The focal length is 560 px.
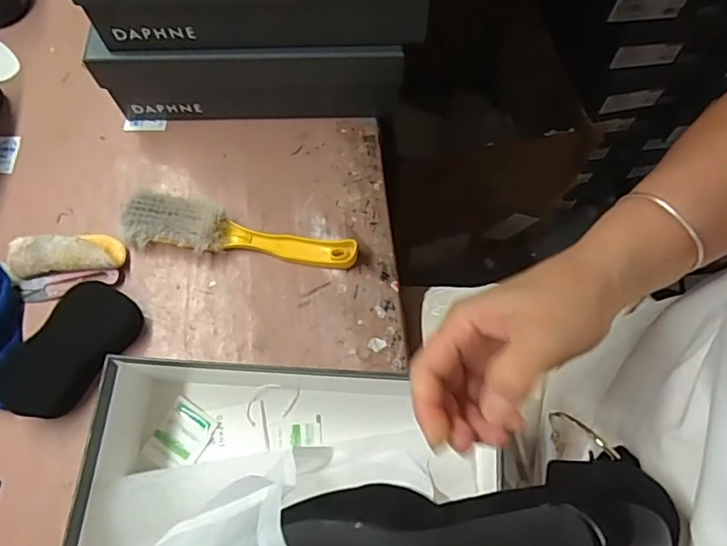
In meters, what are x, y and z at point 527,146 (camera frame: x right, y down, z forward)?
(0.273, -0.211, 0.939)

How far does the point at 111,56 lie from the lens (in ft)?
1.700

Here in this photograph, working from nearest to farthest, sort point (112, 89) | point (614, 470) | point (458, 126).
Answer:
point (614, 470), point (112, 89), point (458, 126)

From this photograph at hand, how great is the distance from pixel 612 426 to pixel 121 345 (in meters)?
0.415

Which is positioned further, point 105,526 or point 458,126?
point 458,126

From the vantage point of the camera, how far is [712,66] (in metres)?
0.873

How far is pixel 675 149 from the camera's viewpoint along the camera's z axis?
351 mm

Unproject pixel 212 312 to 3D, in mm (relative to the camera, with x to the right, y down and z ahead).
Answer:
(-142, 37, 529)

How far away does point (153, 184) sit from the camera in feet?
1.910

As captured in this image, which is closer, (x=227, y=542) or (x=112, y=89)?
(x=227, y=542)

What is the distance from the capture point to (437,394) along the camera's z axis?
0.299 meters

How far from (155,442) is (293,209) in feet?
0.819

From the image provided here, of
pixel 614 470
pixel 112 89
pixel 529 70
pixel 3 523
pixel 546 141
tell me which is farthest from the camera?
pixel 529 70

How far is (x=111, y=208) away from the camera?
56.7 cm

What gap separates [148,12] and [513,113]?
2.885 feet

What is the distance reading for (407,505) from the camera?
26.8 centimetres

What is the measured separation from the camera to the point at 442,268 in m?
1.262

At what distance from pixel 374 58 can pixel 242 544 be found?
0.411 m

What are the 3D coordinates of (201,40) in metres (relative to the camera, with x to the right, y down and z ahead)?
(-0.145, -0.208, 0.505)

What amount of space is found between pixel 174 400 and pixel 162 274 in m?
0.125

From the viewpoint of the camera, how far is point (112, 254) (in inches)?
21.10

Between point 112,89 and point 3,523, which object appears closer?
point 3,523

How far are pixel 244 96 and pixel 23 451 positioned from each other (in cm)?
38.5
